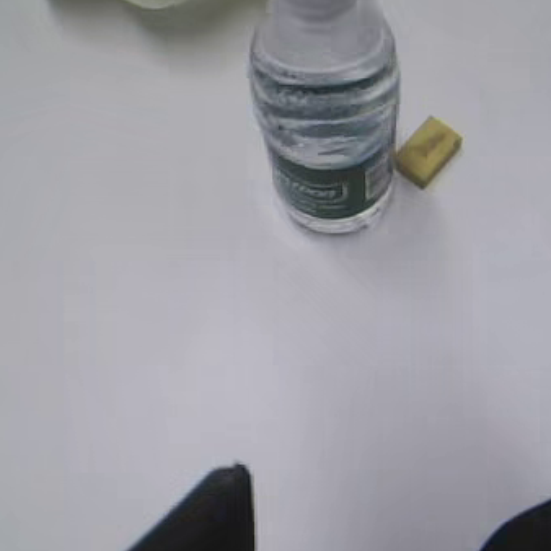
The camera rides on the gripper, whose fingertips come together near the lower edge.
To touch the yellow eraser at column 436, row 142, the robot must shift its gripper 2 centimetres right, 1 centimetre up and 30 centimetres forward.
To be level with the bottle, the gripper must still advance 18 centimetres.
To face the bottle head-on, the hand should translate 2 centimetres left and 6 centimetres up.
